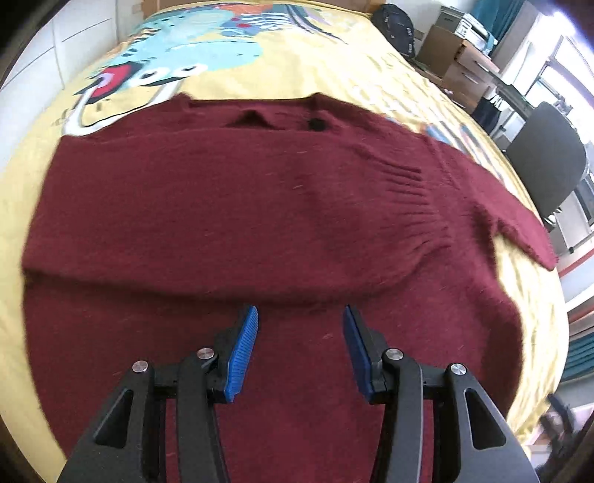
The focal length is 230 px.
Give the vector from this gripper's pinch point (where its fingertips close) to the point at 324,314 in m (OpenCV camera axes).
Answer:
(0.018, 0.007, 0.014)

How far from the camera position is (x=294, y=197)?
0.529 ft

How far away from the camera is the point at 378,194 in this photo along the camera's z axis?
0.177 metres

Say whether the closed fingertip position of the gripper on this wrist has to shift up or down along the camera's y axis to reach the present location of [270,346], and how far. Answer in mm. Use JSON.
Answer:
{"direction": "down", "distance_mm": 25}

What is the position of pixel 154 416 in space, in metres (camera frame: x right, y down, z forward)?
(-0.047, 0.054, 0.048)

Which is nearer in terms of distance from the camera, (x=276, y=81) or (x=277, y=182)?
(x=277, y=182)

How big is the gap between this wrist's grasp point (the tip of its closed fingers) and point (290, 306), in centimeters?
1.4

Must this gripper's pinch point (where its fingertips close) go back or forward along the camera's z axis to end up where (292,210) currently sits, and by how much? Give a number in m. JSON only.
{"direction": "forward", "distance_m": 0.026}

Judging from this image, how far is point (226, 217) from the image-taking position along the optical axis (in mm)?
145

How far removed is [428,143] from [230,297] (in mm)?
296

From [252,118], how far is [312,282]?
0.582ft

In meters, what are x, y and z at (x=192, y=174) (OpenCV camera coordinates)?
(-0.081, -0.059, 0.154)

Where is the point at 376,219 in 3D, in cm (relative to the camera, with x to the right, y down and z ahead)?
(6.0, -2.4, 16.6)

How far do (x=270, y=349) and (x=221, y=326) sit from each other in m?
0.034

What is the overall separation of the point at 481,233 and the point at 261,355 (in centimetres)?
25.3

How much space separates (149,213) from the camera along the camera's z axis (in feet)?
0.453

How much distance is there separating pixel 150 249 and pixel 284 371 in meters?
0.119

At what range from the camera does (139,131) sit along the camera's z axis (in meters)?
0.164

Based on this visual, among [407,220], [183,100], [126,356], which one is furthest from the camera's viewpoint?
[183,100]

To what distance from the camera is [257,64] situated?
29.7 centimetres

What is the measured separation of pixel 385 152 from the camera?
20.5 centimetres

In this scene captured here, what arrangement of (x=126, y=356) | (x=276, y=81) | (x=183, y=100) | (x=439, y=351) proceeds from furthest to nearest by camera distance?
(x=276, y=81)
(x=183, y=100)
(x=439, y=351)
(x=126, y=356)

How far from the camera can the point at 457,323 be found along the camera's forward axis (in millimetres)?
146

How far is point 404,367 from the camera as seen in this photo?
2.62 inches

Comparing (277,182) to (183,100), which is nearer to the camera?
(277,182)

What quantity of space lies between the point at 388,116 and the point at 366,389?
1.123 ft
